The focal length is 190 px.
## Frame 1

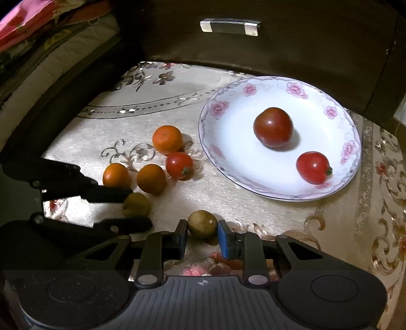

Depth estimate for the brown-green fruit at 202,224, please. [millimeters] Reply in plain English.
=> About 140 millimetres.
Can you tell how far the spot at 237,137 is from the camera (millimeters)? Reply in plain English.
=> Looks like 209 millimetres.
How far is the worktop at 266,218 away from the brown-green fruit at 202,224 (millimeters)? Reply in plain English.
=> My estimate is 65 millimetres.
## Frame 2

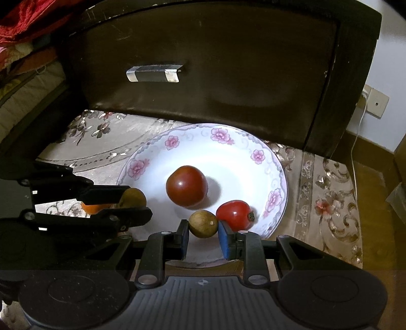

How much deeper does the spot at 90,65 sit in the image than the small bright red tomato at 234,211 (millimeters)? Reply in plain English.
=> I'd say 97 millimetres.
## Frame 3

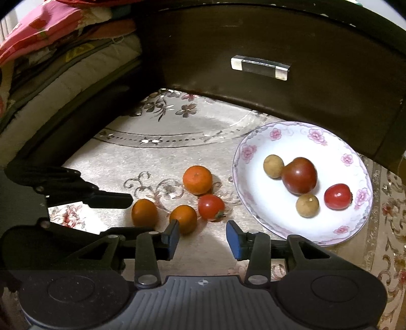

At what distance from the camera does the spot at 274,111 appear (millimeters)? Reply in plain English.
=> Its depth is about 293 millimetres.
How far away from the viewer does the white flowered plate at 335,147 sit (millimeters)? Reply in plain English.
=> 219 millimetres, roughly.
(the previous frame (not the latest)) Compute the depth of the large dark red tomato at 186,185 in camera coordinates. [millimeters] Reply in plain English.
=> It's about 178 millimetres away.
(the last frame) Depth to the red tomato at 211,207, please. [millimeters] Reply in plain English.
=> 196 millimetres from the camera.
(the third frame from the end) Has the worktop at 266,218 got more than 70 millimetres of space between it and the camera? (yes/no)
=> Yes.
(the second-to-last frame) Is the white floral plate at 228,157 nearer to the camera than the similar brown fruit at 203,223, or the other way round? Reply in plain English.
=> Looks like the similar brown fruit.
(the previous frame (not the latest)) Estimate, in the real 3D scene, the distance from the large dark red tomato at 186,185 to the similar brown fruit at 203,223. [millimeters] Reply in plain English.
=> Straight line: 51 millimetres.
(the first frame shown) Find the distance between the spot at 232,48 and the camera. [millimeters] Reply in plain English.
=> The depth is 248 millimetres.
